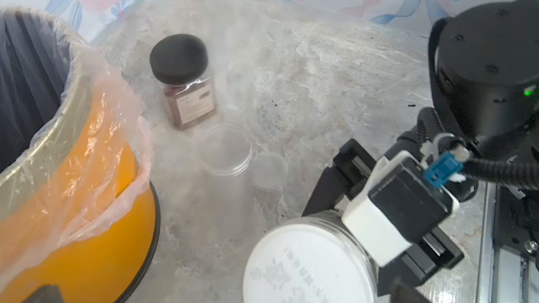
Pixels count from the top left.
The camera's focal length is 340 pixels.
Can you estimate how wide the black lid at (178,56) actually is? 8 cm
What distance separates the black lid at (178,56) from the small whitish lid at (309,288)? 38 cm
